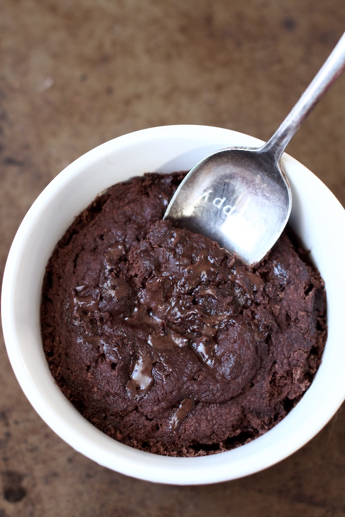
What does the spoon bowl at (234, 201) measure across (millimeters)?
Probably around 31 mm.
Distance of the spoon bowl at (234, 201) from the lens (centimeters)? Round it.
The spoon bowl at (234, 201) sits about 19 cm away.
